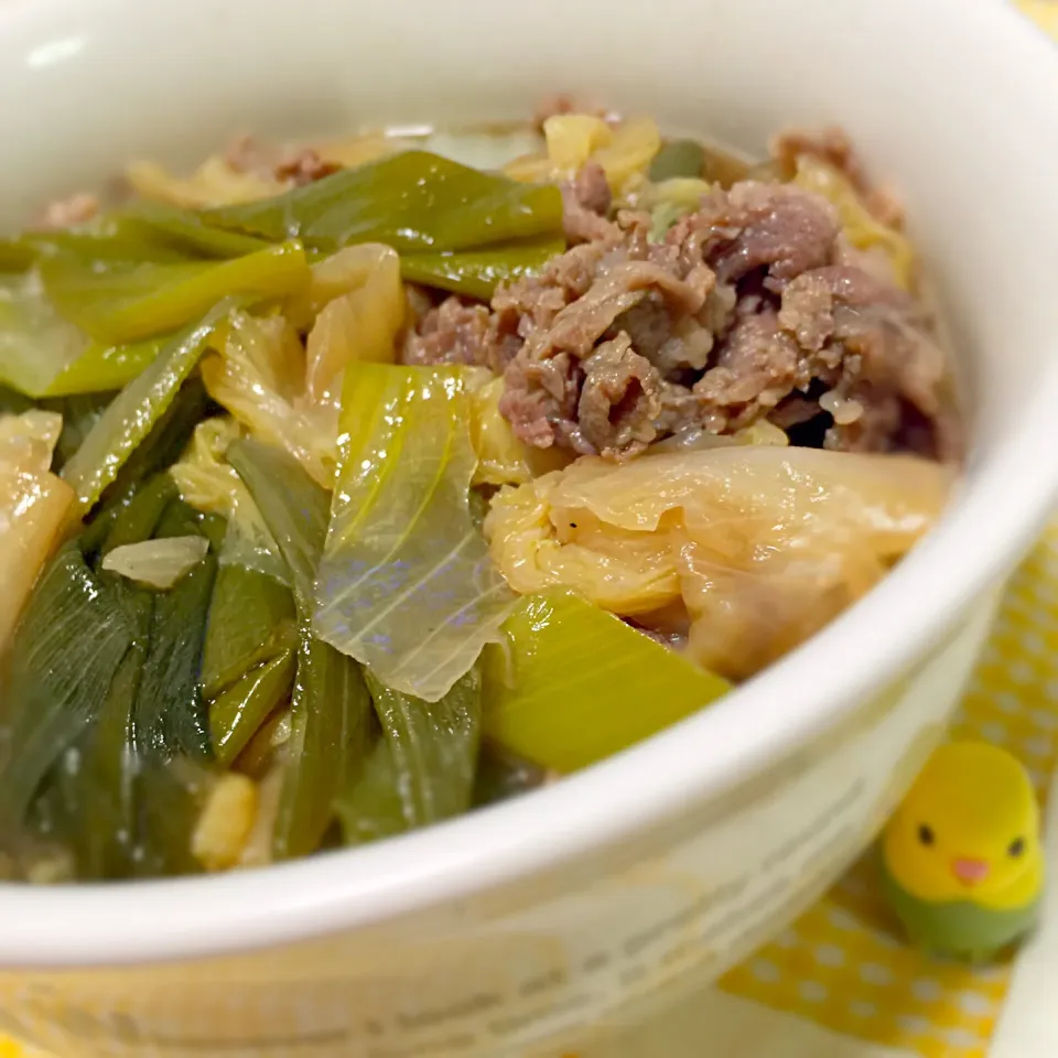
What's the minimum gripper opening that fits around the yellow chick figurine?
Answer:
0.020 metres
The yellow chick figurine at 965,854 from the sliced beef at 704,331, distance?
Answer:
0.073 metres
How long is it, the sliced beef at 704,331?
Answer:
0.063 metres
